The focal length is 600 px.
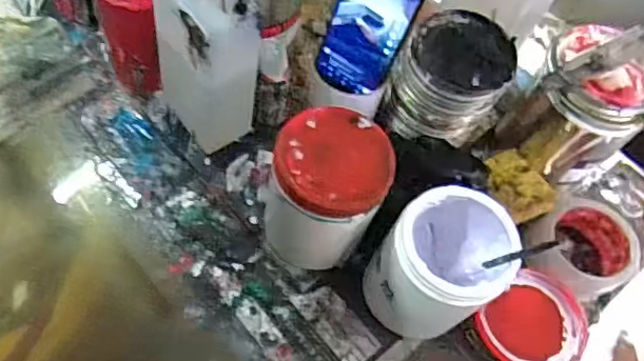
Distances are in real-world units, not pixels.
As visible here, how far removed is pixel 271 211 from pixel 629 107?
0.355 metres

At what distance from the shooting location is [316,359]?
1.933ft

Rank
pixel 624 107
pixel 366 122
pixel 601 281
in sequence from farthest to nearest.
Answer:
1. pixel 601 281
2. pixel 624 107
3. pixel 366 122

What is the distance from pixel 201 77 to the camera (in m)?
0.535

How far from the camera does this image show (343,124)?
532 mm

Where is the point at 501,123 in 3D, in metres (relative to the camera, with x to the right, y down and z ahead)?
(0.204, -0.066, 0.729)

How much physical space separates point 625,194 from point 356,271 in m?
0.339

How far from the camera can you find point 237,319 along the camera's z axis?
0.595 m

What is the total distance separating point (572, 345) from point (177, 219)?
41.2 cm

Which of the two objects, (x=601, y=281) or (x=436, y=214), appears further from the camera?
(x=601, y=281)

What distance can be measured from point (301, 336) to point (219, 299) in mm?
89

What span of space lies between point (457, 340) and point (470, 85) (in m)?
0.250

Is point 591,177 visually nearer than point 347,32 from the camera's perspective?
No

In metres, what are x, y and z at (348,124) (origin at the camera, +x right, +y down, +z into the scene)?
(0.022, -0.049, 0.533)

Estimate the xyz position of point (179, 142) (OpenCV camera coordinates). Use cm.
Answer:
(-16.1, -4.3, 66.5)

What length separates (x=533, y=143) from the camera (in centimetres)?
67.5

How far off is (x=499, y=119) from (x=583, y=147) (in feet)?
0.402

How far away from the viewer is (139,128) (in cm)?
67.1

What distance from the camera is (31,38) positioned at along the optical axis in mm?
269

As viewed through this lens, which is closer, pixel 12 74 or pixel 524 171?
pixel 12 74

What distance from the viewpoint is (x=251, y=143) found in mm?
669

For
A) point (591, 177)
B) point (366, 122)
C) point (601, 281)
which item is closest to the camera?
point (366, 122)

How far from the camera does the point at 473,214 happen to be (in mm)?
582
